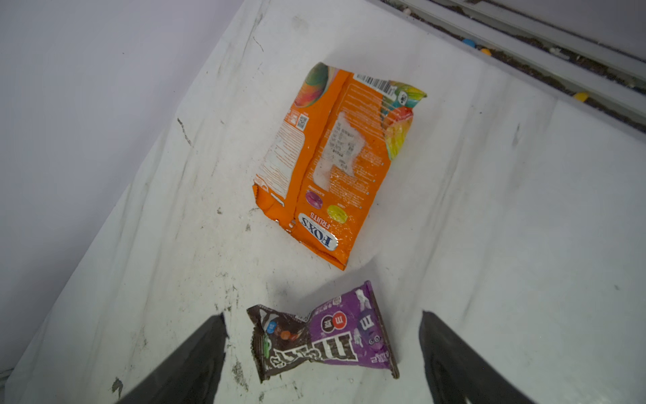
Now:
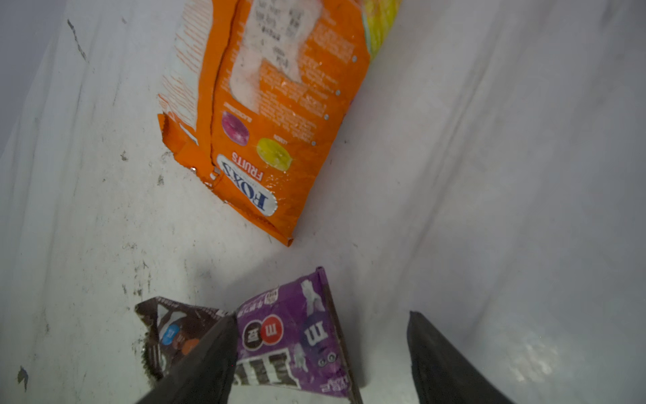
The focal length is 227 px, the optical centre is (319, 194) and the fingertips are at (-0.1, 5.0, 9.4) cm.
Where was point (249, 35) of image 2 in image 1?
[325, 153]
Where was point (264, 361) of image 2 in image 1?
[335, 340]
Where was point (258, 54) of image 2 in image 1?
[330, 162]
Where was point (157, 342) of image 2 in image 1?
[262, 333]
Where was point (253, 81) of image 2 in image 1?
[326, 175]
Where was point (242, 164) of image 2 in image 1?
[316, 219]
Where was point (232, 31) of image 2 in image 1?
[316, 150]
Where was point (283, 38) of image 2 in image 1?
[344, 155]
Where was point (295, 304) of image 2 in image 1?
[353, 304]
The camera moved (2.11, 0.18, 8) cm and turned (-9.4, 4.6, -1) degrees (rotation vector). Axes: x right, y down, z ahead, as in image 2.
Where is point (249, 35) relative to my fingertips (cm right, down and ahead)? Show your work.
Same point in image 1: (325, 153)
Lens distortion: small
With the camera's turn undone = (325, 153) rotated by (9.4, -4.6, 1) degrees = (308, 113)
Shift in y = 113 − 35 = 78 px
Pixels from centre = 113 − 194 = -81 px
Depth = (focal length × move down − pixels from centre × move ahead) / shift = (227 × 0.18 − (-81) × 8) / 78 = (40.86 − (-648)) / 78 = 688.86 / 78 = 8.8 cm
Right of the camera ≈ -2.7 cm
Down from the camera ≈ -5.8 cm
Offset = (right, down, depth) − fingertips = (-2.7, -5.8, 8.8) − (-0.1, 5.0, 9.4) = (-2.6, -10.8, -0.6) cm
Between the fingers? no
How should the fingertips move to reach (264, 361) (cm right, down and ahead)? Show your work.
Same point in image 1: (335, 340)
Lens distortion: small
With the camera's turn undone = (335, 340) rotated by (9.4, -4.6, 1) degrees = (314, 292)
Shift in y = 292 − 361 = -69 px
Pixels from centre = 292 − 194 = 98 px
Depth = (focal length × move down − pixels from centre × move ahead) / shift = (227 × 0.18 − 98 × 8) / (-69) = (40.86 − 784) / (-69) = -743.14 / (-69) = 10.8 cm
Right of the camera ≈ -2.6 cm
Down from the camera ≈ 7.4 cm
Offset = (right, down, depth) − fingertips = (-2.6, 7.4, 10.8) − (-0.1, 5.0, 9.4) = (-2.5, 2.4, 1.4) cm
Between the fingers? no
